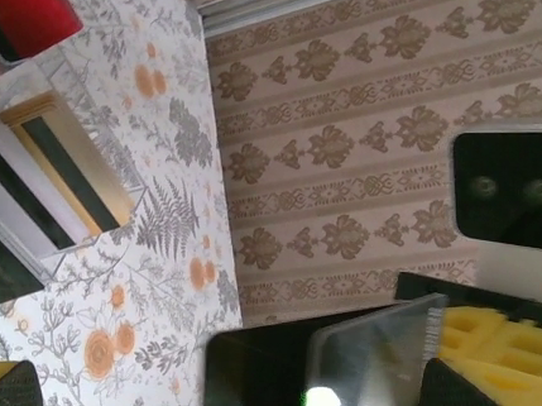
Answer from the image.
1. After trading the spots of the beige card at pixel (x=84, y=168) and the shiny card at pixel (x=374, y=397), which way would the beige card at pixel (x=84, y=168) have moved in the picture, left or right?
right
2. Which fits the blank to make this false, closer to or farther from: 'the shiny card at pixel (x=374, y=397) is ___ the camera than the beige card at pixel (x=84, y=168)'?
farther from
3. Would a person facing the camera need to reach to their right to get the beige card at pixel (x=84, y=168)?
yes
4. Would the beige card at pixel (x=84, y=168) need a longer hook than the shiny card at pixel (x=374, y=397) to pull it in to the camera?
yes
